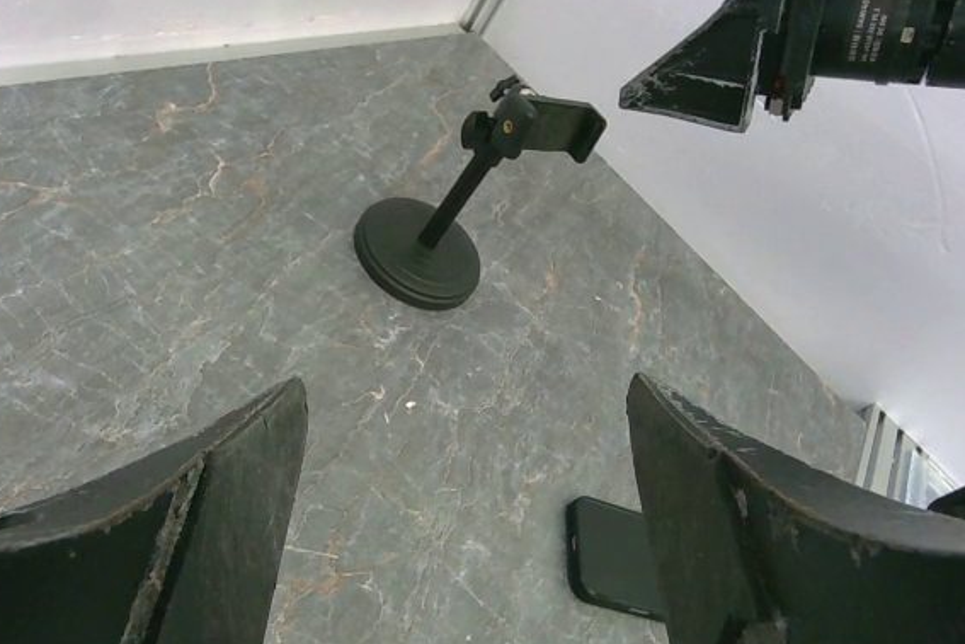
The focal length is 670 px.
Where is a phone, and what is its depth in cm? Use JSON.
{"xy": [610, 561], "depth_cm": 46.5}
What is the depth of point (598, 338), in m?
0.629
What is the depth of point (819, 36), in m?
0.326
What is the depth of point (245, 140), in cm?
54.9
